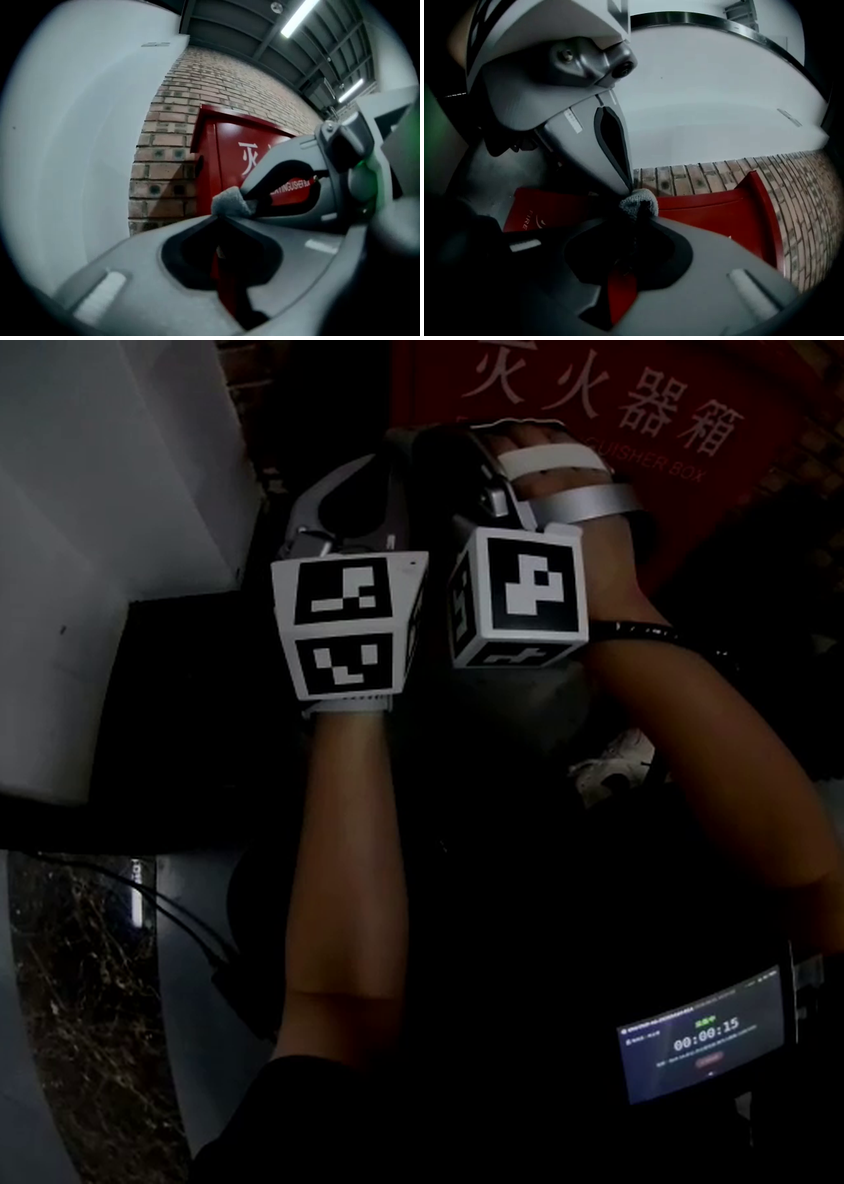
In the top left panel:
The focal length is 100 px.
Which object, point <266, 96> or the box at pixel <225, 157>, has more distance to the camera? Point <266, 96>.
Need depth of point <163, 160> from the camera. Roughly 12.4 inches.
From the camera's viewpoint, is point <138, 88> closer in than point <228, 154>? (Y/N) N.
Tell me if point <170, 157> is farther away than point <152, 190>. (Y/N) Y.
what is distance of point <175, 214> to the camera Roughly 10.7 inches.
